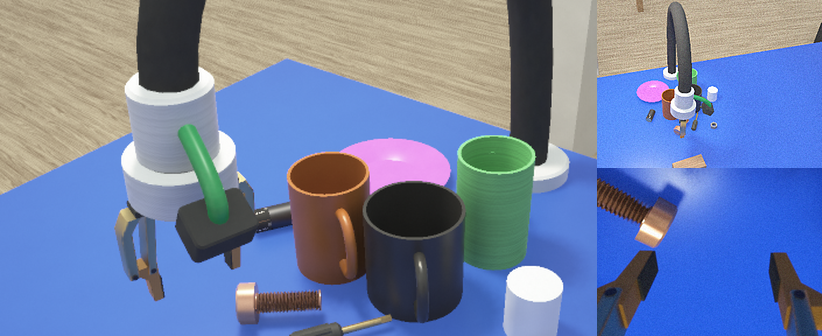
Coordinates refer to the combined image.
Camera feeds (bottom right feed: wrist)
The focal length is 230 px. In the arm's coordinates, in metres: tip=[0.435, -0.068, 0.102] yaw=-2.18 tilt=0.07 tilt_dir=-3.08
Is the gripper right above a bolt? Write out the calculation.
Bolt: at (622, 204)
Spot straight below the gripper: (716, 200)
Error right in the image: about -0.068 m
Error up in the image: about 0.008 m
Image right, in the arm's axes = (cos(yaw), sin(yaw)) = (cos(-2.18), sin(-2.18)) = (-0.572, -0.820)
Image up, in the arm's axes = (-sin(yaw), cos(yaw)) = (0.820, -0.572)
Move = error right * image right + error up * image up = -0.068 * (-0.572, -0.820) + 0.008 * (0.820, -0.572) = (0.045, 0.051) m
Goal = tip + move = (0.435, -0.068) + (0.045, 0.051) = (0.480, -0.017) m
Distance to move = sqrt(0.045^2 + 0.051^2) = 0.068 m
Lined up (within 0.02 m)? 0.068 >= 0.02, so no
